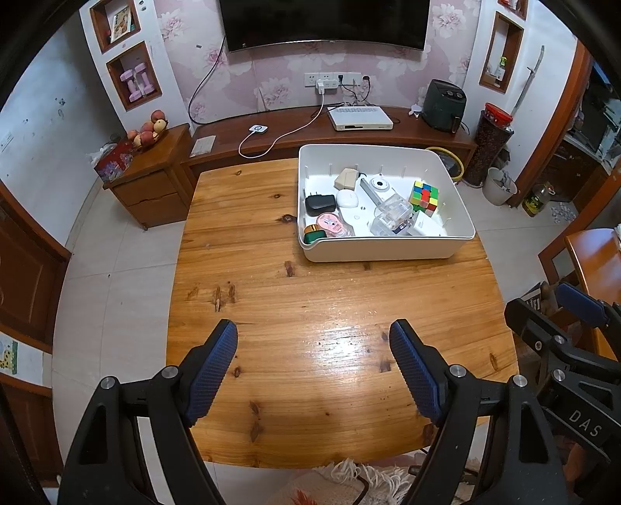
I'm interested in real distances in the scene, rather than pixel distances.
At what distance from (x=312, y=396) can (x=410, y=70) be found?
1.627 meters

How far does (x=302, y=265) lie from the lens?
415 millimetres

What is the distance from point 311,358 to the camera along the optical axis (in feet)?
1.114

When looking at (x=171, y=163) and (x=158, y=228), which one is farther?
(x=158, y=228)

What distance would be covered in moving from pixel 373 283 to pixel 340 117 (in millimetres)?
1048

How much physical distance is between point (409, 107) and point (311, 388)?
1655 mm

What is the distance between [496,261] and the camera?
1112 millimetres

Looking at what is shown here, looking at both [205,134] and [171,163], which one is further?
[205,134]

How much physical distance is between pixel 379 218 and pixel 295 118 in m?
1.056

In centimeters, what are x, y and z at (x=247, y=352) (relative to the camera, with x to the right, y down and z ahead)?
(-10.0, 14.5, 34.4)

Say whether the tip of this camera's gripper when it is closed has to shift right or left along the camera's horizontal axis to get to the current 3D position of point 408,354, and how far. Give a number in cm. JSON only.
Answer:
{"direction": "right", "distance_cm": 4.2}

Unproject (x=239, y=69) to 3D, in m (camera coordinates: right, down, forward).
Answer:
(-0.394, -1.039, 0.957)

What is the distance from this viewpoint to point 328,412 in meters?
0.298

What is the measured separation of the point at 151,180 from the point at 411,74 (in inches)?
63.18

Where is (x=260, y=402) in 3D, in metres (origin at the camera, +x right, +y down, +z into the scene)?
(-0.076, 0.213, 0.307)

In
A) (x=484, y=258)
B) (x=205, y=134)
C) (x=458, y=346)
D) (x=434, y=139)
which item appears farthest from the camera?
(x=205, y=134)

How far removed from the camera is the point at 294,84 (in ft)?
3.600

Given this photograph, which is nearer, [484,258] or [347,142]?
[484,258]

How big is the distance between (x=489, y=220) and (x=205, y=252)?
163.2 centimetres

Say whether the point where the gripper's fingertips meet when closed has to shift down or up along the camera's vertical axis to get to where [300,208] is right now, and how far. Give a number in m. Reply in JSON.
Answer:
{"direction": "up", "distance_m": 0.117}

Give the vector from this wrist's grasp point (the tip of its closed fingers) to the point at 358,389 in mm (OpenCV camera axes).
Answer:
(70, 158, 183)

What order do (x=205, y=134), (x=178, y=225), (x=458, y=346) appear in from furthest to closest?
(x=178, y=225), (x=205, y=134), (x=458, y=346)

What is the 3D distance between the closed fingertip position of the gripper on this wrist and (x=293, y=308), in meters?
0.253

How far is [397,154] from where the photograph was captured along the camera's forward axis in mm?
462

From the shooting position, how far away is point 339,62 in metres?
0.987

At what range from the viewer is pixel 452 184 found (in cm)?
39.7

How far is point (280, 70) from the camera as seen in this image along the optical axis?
1.006 meters
